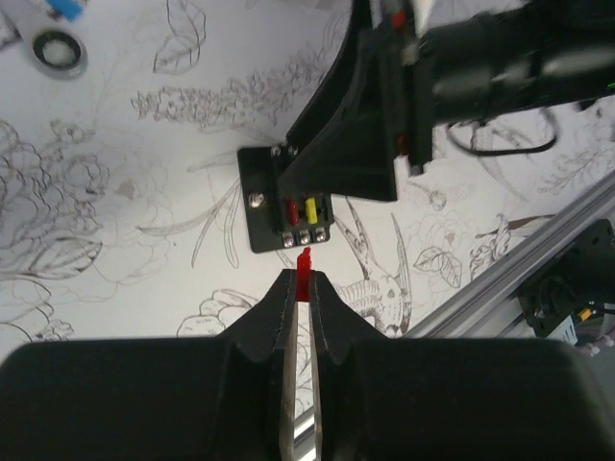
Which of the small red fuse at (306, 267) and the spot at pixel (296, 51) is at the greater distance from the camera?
Probably the spot at pixel (296, 51).
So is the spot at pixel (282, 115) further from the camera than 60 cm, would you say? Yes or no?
No.
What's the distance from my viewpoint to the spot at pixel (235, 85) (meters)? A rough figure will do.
The spot at pixel (235, 85) sits about 0.30 m away.
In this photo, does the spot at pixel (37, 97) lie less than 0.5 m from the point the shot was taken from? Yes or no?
Yes.
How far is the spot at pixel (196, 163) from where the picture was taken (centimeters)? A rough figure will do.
29 cm from the camera.
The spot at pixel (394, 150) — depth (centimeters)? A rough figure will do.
22 cm, roughly.
